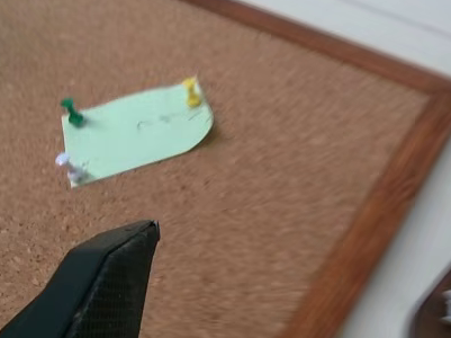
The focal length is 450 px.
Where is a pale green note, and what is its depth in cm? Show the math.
Location: (144, 127)
Endpoints: (67, 151), (209, 107)
Size in the image = sqrt((209 - 67)^2 + (151 - 107)^2) = 149 px
True size: about 7.6 cm
Distance = focal length * true size / size in the image = 450 * 7.6 / 149 = 23.0 cm
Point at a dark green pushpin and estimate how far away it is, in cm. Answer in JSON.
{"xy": [74, 118], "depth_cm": 22.8}
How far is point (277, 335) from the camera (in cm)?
16.6
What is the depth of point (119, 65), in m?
0.258
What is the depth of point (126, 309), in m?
0.082
